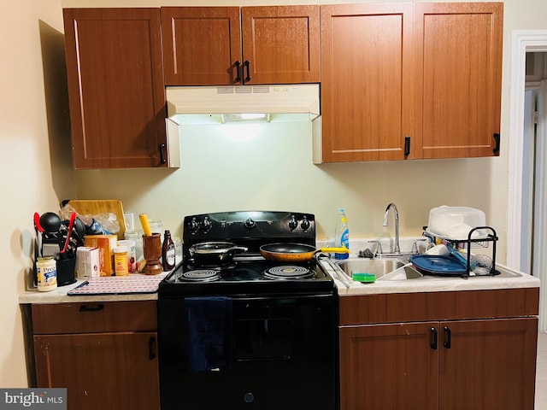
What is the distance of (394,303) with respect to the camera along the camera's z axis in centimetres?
175

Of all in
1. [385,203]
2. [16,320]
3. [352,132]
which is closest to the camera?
[16,320]

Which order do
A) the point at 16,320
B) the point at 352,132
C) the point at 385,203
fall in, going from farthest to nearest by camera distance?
the point at 385,203, the point at 352,132, the point at 16,320

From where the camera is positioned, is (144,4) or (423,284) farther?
(144,4)

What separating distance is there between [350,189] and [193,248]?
994 mm

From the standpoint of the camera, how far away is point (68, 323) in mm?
1728

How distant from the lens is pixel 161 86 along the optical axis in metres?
1.95

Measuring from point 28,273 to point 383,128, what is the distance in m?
1.85

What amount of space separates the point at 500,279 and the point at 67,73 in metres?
2.38

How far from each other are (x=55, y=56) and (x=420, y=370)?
2.45m

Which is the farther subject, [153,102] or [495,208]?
[495,208]

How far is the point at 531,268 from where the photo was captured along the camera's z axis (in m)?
3.27

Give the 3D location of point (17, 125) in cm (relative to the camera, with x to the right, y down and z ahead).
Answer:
(-114, -36, 174)

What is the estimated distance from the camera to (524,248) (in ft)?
10.7

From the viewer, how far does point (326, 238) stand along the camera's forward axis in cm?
237

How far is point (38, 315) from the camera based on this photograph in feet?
5.64

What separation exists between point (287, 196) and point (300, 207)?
0.10 m

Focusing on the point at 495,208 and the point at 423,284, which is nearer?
the point at 423,284

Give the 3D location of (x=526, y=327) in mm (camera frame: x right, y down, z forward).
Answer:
(1154, 559, 1773)

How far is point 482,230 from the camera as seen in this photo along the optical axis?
215 cm

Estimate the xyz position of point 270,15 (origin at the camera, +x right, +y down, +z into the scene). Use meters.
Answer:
(-0.01, -0.94, 1.93)

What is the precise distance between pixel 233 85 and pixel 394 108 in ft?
2.72

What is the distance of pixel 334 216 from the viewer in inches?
93.4
